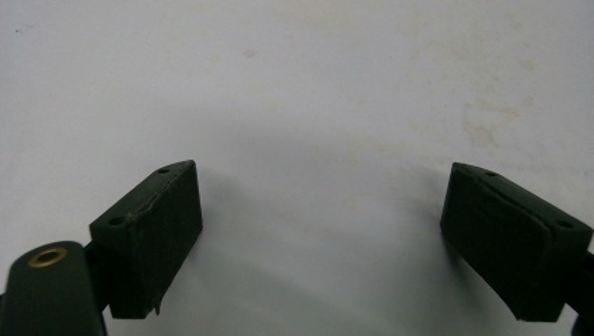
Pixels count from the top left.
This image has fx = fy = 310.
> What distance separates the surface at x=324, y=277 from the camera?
Close to 11.0 centimetres.
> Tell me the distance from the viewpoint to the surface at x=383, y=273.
It's 11.1 centimetres away.
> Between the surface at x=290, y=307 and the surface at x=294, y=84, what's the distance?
Around 9.7 centimetres, point to point.
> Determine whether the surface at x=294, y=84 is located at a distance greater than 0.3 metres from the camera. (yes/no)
no
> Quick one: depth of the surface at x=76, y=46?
The surface at x=76, y=46 sits about 15.4 centimetres away.
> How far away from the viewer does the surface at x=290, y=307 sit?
The depth is 10.5 centimetres.
